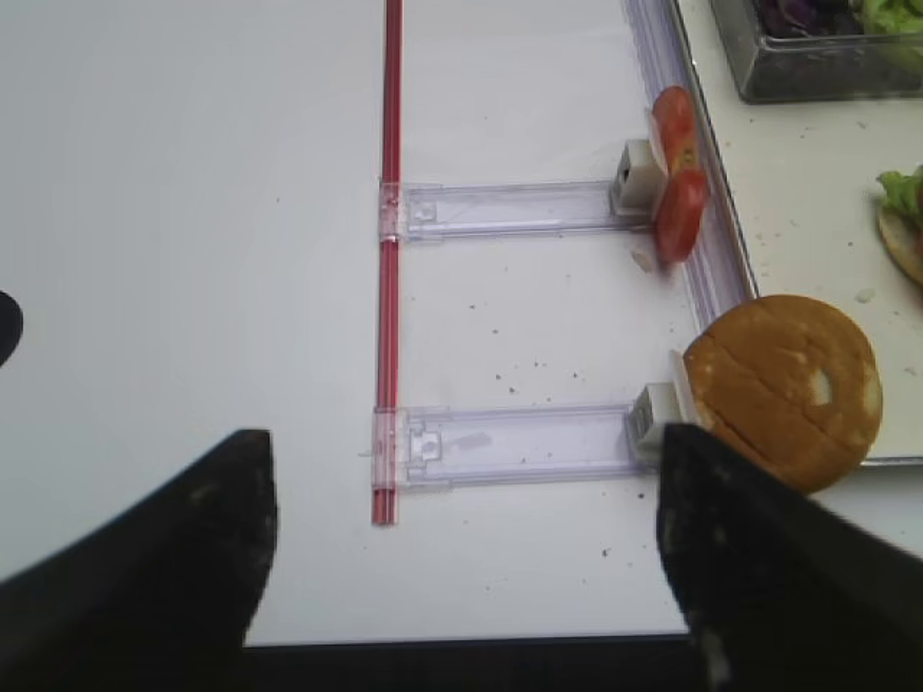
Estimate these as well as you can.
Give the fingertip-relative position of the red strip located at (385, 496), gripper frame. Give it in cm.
Left: 3.5 centimetres / down: 12.9 centimetres / forward: 17.1 centimetres
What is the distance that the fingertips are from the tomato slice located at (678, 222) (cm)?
25.7 centimetres
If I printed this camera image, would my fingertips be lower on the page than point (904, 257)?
Yes
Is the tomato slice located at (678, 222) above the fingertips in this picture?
Yes
